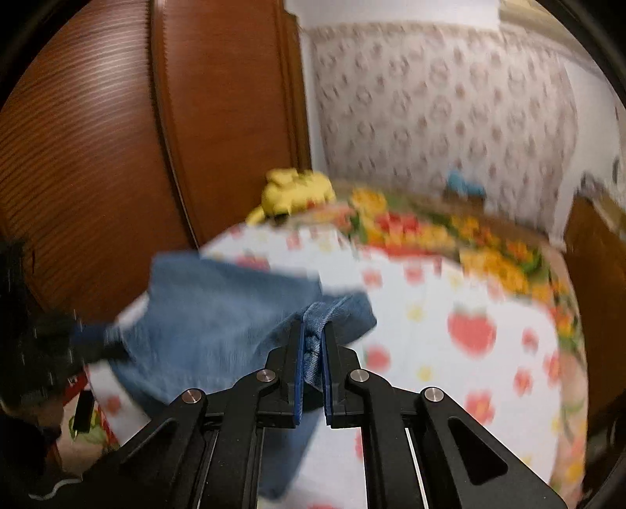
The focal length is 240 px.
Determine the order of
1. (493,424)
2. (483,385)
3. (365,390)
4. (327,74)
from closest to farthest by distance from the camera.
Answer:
(365,390) → (493,424) → (483,385) → (327,74)

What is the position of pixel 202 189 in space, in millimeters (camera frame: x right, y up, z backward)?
(-350, 269, -735)

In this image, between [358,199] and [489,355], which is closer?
[489,355]

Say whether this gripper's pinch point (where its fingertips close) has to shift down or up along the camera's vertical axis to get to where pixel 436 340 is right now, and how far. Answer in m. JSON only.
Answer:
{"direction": "down", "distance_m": 0.067}

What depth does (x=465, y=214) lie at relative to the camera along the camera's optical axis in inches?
43.96

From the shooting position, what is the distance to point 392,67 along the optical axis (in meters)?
1.27

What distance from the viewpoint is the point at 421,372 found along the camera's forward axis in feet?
0.94

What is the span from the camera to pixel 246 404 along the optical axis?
6.4 centimetres

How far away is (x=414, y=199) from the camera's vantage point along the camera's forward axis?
1.26 metres

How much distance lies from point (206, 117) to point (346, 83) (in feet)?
4.74

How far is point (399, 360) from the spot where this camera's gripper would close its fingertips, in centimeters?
23.3

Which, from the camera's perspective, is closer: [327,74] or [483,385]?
[483,385]

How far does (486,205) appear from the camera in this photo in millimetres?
1489

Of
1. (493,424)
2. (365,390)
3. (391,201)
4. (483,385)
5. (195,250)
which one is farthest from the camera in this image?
(391,201)

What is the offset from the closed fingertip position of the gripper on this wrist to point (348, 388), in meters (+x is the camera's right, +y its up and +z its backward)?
(0.012, -0.004, 0.053)

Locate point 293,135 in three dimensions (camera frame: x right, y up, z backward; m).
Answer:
(-0.071, 0.630, -1.031)

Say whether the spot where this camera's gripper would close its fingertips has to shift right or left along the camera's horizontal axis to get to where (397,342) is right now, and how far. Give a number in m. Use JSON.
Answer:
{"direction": "right", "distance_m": 0.127}

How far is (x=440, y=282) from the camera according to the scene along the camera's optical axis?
0.41 meters

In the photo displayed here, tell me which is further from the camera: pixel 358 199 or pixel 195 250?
pixel 358 199

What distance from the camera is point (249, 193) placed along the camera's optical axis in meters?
0.93

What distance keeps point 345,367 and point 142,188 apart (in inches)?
27.37

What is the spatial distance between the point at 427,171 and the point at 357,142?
0.62 meters

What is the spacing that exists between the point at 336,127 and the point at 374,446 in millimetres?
2148

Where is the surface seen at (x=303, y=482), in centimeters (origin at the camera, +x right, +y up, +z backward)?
(-0.5, -23.0, -19.5)

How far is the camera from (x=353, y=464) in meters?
0.21

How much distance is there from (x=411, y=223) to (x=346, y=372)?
3.622 feet

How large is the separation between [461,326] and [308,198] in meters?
0.81
